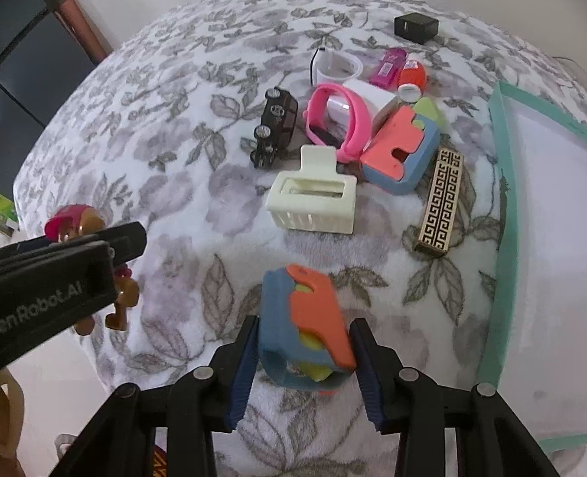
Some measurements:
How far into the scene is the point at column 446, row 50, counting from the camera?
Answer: Approximately 23.3 cm
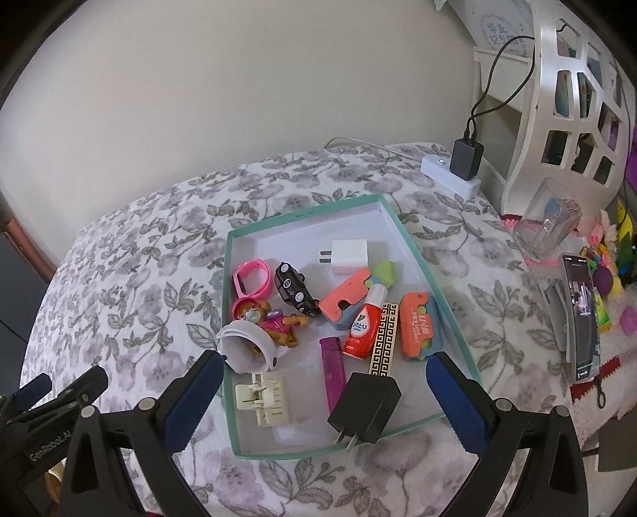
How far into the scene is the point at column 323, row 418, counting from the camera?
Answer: Approximately 20.9 cm
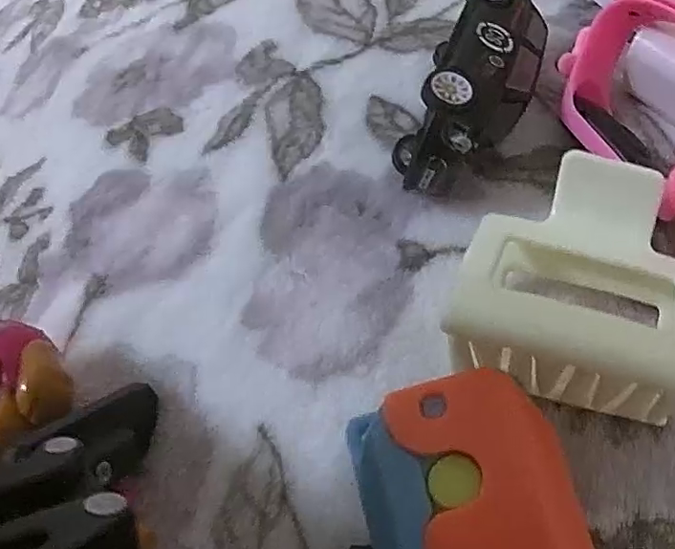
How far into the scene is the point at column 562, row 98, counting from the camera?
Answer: Approximately 15.5 cm
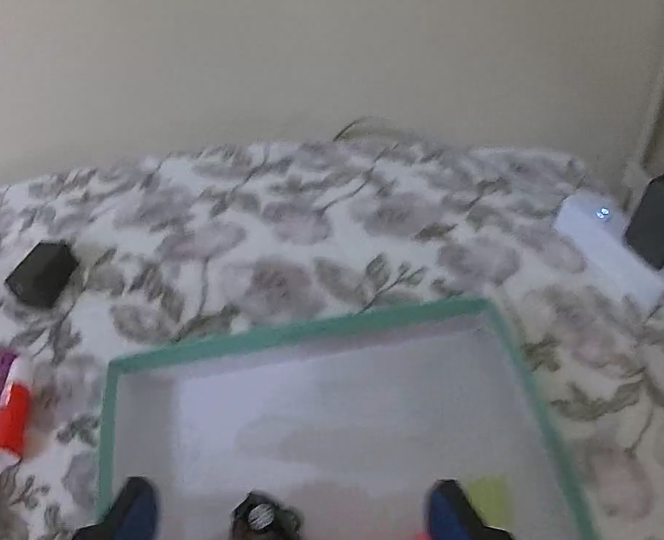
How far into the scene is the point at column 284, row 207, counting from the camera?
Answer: Approximately 38.7 cm
